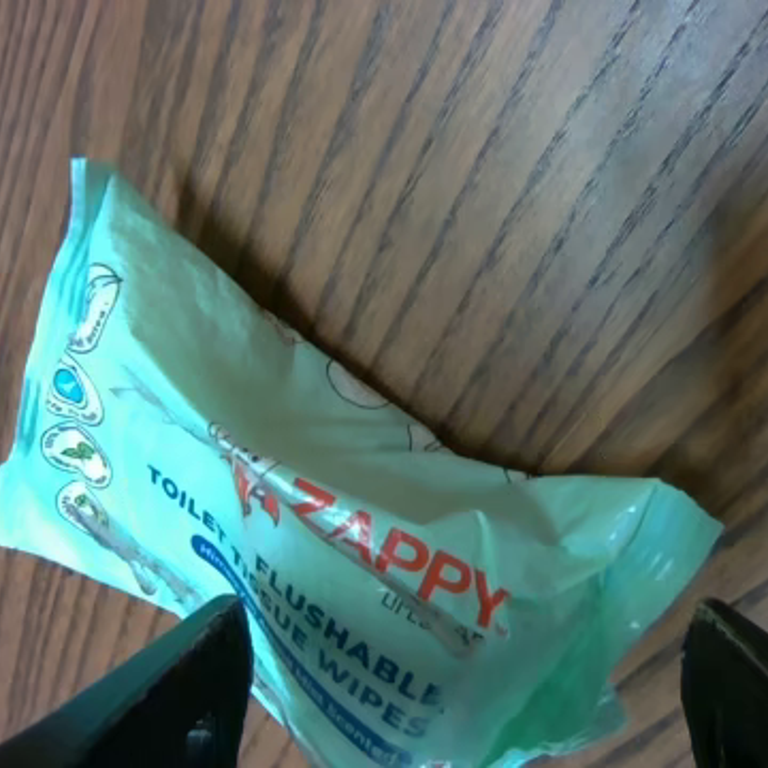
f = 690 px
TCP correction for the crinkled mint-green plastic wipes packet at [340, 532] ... 1.7 cm to the left; 1.1 cm up
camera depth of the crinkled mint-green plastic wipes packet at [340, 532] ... 9.7 cm
